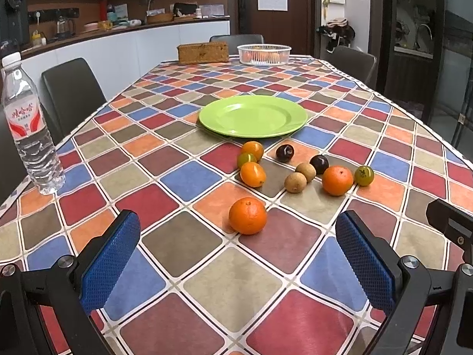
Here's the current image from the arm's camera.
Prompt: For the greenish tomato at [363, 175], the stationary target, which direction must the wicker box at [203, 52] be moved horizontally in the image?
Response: right

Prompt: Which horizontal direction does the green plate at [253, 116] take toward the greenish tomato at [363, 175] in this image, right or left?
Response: right

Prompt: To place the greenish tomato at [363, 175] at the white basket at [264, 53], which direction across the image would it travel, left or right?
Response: left

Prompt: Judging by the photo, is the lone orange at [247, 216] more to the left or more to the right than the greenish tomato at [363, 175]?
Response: left

